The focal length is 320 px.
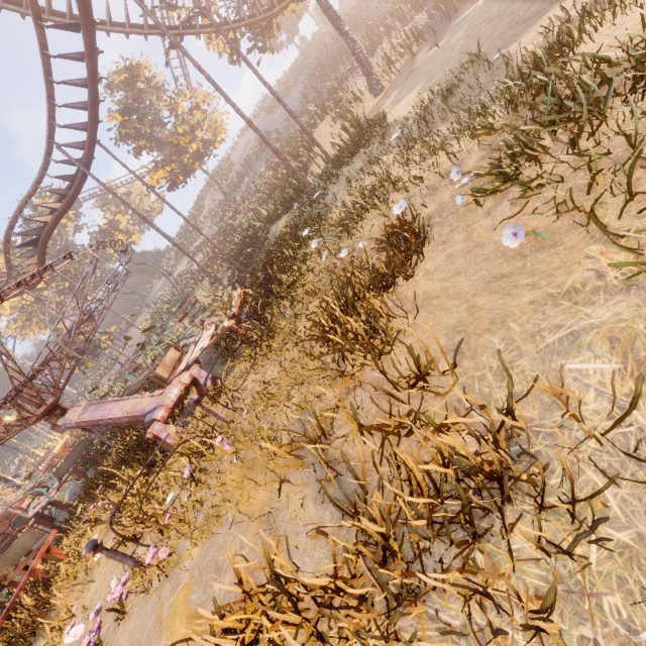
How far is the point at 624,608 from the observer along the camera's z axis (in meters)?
1.38

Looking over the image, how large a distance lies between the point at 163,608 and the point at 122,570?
1.88 meters

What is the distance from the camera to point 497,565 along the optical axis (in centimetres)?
170

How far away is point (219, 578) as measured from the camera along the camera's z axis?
2.91m

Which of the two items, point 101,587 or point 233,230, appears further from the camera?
point 233,230

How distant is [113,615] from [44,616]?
2.89 m

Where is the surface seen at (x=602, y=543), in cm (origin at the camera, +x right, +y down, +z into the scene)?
(133, 105, 154)

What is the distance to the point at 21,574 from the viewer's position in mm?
6621

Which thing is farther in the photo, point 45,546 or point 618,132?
point 45,546

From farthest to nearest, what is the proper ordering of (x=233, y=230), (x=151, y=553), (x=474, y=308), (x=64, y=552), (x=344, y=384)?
(x=233, y=230) → (x=64, y=552) → (x=151, y=553) → (x=344, y=384) → (x=474, y=308)

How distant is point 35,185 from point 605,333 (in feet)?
65.8

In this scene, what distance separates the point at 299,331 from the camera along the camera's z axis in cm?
569

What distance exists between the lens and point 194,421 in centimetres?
621

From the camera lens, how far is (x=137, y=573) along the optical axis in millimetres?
3559

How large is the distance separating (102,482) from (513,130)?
1104cm

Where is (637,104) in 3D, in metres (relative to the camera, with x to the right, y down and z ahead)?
(2.41, -1.67, 2.47)

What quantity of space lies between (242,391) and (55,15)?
23.6m

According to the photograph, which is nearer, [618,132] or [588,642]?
[588,642]

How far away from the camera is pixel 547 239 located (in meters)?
2.71

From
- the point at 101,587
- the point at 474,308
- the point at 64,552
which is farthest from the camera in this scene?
the point at 64,552

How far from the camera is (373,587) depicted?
2.01 meters

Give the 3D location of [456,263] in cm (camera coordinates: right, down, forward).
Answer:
(156, -69, 376)

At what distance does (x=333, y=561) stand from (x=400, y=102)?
14.9 meters
